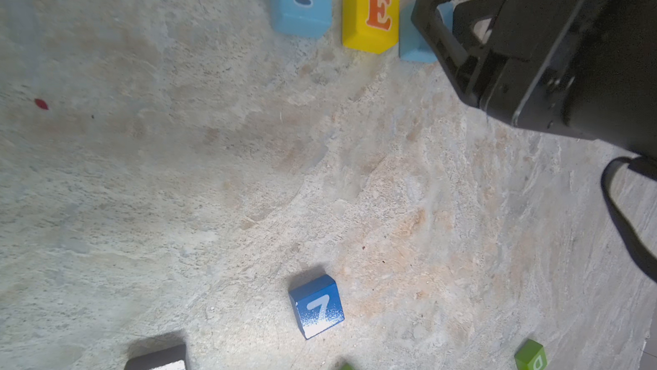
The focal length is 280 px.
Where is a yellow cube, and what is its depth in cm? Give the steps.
Pixel: (371, 6)
Edges: (343, 12), (399, 13)
Span in the image = sqrt((399 - 343)^2 + (13 - 12)^2) = 56 px
Physical span: about 3.2 cm
Distance from the camera = focal length * physical span / span in the image = 280 * 3.2 / 56 = 16.0 cm
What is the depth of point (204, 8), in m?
0.138
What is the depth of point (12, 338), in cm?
13.0
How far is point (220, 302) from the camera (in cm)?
16.7
